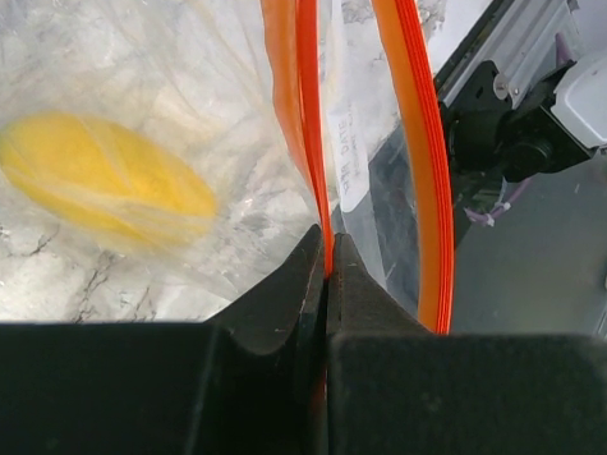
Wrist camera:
| max dimension of the yellow fruit | 13.4 centimeters |
| the yellow fruit width (real) | 6.5 centimeters |
| distance from camera to the yellow fruit | 29.8 centimeters |
